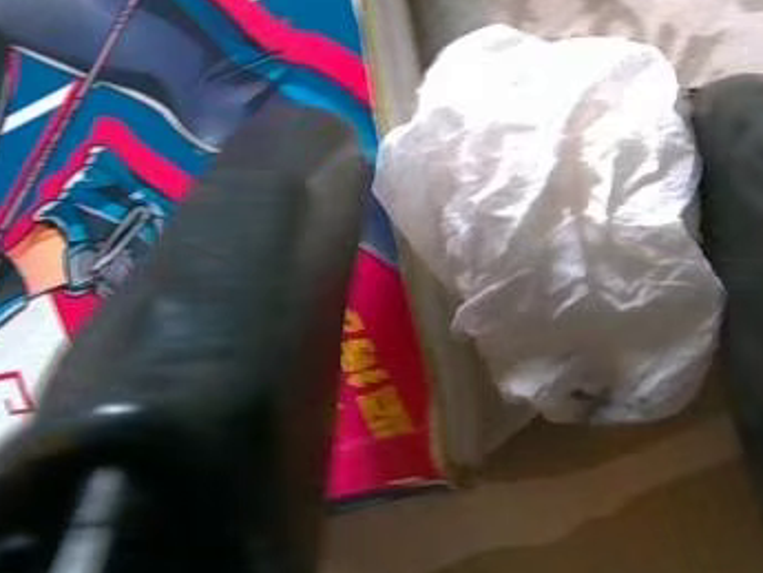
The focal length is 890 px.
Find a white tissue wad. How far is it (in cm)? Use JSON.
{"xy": [540, 178], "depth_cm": 9.0}
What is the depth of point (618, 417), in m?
0.10
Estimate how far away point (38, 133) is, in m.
0.14
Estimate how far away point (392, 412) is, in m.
0.10
